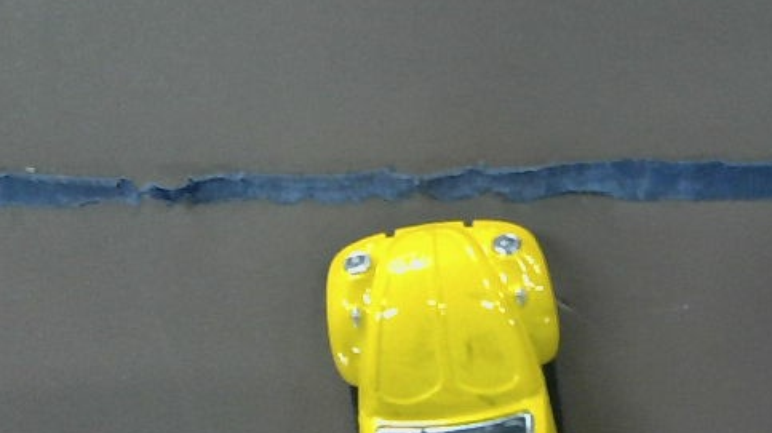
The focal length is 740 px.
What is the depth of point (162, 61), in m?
0.176
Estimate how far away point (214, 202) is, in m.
0.176
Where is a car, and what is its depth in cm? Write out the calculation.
Pixel: (440, 307)
Edges: (340, 375), (552, 360)
Apparent size = √((552 - 340)² + (375 - 360)²) = 213 px
Actual size ≈ 4.4 cm
Depth = focal length · actual size / apparent size = 740 · 4.4 / 213 = 15.3 cm
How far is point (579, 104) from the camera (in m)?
0.170
